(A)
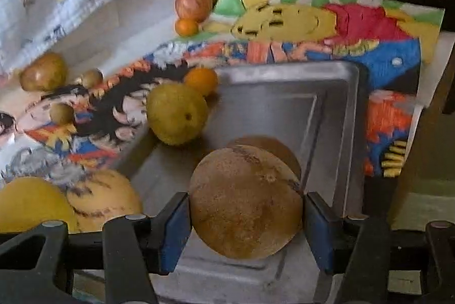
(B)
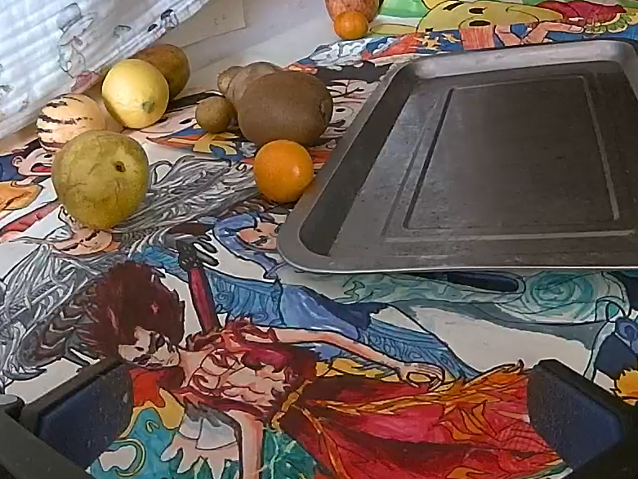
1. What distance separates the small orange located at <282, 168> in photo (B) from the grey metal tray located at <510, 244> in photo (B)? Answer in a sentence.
The grey metal tray located at <510, 244> in photo (B) lies at a distance from the small orange located at <282, 168> in photo (B) of about 12.6 cm.
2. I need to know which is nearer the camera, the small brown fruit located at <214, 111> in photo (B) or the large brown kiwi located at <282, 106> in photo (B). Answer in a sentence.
From the camera's viewpoint, the closer of the small brown fruit located at <214, 111> in photo (B) and the large brown kiwi located at <282, 106> in photo (B) is the large brown kiwi.
